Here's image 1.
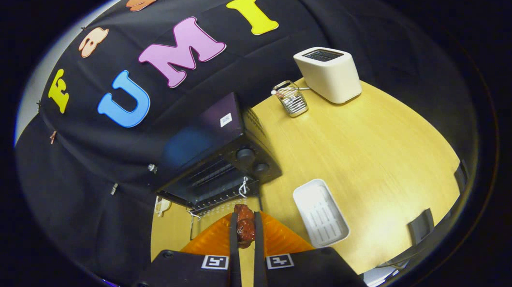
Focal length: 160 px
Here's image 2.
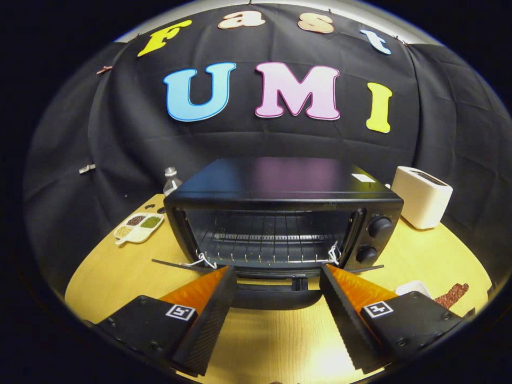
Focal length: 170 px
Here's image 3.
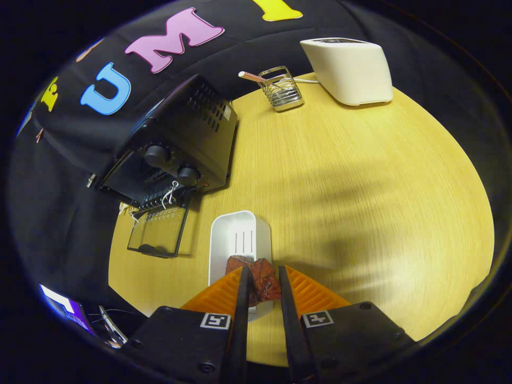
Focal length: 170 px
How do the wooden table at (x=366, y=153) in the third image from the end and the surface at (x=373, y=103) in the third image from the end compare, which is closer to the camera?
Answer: The closer one is the wooden table at (x=366, y=153) in the third image from the end.
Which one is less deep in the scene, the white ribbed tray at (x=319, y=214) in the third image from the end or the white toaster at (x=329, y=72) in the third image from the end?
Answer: The closer one is the white ribbed tray.
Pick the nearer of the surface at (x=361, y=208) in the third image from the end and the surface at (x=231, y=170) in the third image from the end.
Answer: That would be the surface at (x=361, y=208) in the third image from the end.
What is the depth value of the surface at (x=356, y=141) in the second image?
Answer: It's roughly 680 millimetres from the lens.
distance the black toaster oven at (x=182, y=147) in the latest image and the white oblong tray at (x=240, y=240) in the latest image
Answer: Best guess: 178 millimetres.
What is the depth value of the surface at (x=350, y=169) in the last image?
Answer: Approximately 232 millimetres.
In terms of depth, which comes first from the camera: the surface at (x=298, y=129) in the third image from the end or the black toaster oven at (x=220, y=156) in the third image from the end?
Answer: Looks like the black toaster oven at (x=220, y=156) in the third image from the end.
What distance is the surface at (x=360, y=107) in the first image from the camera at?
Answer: Roughly 411 millimetres.
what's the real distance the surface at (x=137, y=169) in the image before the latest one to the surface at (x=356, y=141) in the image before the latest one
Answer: Around 1039 millimetres.
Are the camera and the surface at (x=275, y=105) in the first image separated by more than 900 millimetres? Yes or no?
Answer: no
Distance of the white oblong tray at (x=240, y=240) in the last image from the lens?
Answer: Close to 247 millimetres.
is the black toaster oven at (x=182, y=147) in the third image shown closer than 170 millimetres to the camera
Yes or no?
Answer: no
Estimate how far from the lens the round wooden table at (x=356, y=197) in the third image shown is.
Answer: Estimated at 207 millimetres.
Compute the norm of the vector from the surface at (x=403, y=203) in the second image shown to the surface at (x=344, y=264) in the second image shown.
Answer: Around 150 millimetres.
